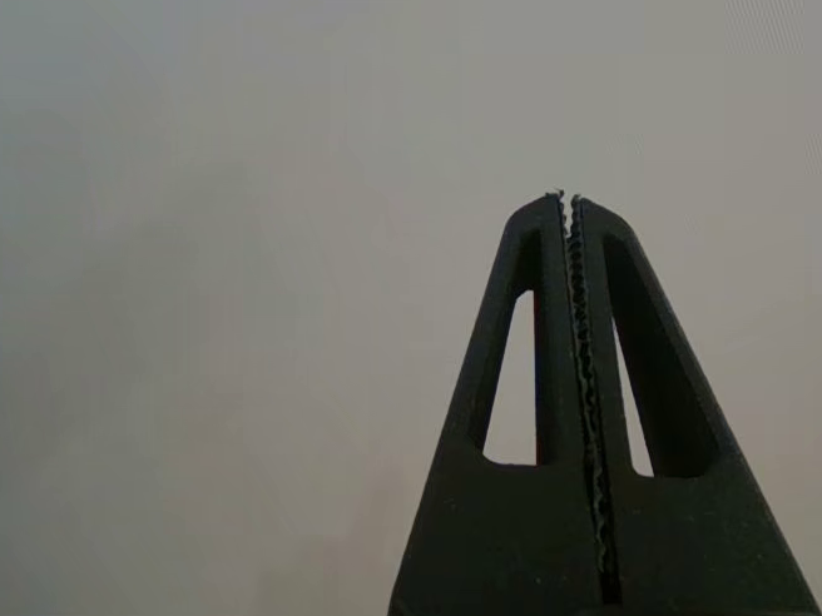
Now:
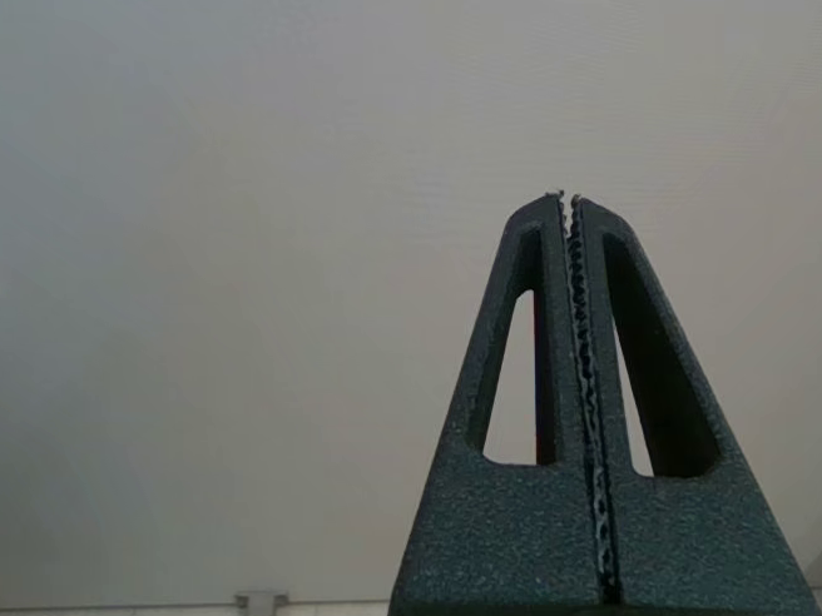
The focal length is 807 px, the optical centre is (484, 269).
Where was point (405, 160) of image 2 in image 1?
[395, 416]
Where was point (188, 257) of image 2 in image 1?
[132, 449]
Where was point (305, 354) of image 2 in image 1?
[261, 546]
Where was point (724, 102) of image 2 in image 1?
[805, 434]
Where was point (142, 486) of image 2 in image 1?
[78, 605]
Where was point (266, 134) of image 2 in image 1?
[228, 365]
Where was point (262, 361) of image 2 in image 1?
[212, 542]
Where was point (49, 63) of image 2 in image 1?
out of view
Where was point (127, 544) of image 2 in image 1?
out of view
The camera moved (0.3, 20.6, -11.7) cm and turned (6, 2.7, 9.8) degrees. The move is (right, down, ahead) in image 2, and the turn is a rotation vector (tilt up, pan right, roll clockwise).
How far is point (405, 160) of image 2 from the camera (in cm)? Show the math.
Same point in image 1: (395, 416)
Lens distortion: small
With the camera's turn undone = (395, 416) rotated by (-6, -2.7, -9.8) degrees = (388, 523)
Shift in y = 523 - 160 = 363 px
Pixels from centre = 523 - 269 = 254 px
Depth = (focal length · move down - pixels from centre · move ahead) / shift = (807 · 20.6 - 254 · (-11.7)) / 363 = (16624.2 - (-2971.8)) / 363 = 19596 / 363 = 54.0 cm
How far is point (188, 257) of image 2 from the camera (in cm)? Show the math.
Same point in image 1: (132, 449)
Lens distortion: small
With the camera's turn undone = (132, 449) rotated by (-6, -2.7, -9.8) degrees = (119, 610)
Shift in y = 610 - 257 = 353 px
Pixels from centre = 610 - 269 = 341 px
Depth = (focal length · move down - pixels from centre · move ahead) / shift = (807 · 20.6 - 341 · (-11.7)) / 353 = (16624.2 - (-3989.7)) / 353 = 20613.9 / 353 = 58.4 cm
